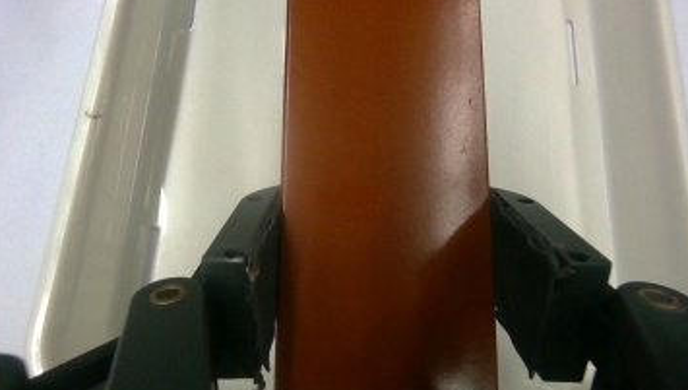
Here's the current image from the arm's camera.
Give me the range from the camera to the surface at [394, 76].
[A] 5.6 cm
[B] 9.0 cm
B
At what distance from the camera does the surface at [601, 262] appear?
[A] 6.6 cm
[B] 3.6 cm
A
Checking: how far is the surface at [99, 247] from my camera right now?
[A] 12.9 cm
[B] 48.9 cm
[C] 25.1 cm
A
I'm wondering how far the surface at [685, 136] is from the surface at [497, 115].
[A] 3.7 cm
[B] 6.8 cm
B
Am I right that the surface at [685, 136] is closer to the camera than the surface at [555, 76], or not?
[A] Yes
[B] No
A
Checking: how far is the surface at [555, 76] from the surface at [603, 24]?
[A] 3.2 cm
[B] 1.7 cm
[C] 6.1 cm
A
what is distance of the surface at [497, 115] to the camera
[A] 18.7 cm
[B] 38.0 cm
A
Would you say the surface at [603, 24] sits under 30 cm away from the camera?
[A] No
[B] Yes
B
